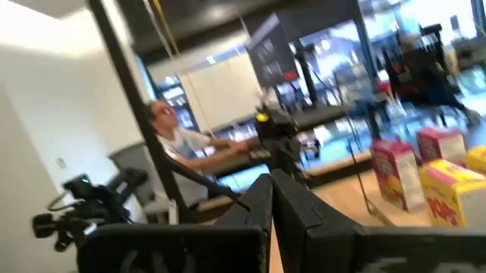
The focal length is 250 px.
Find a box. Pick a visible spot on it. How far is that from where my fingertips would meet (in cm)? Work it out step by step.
Where the fingertips would meet: pixel (271, 179), depth ≈ 10.9 cm
Box: pixel (396, 167), depth ≈ 44.2 cm
Ahead = object depth - fingertip depth = 44.2 - 10.9 = 33.3 cm
Right of the fingertips ≈ 25.7 cm
Down from the fingertips ≈ 3.6 cm
Distance = sqrt(ahead^2 + right^2 + down^2) = sqrt(33.3^2 + 25.7^2 + 3.6^2) = 42.2 cm
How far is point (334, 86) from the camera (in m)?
3.48
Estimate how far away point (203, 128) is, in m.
3.27
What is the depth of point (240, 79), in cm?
319.3
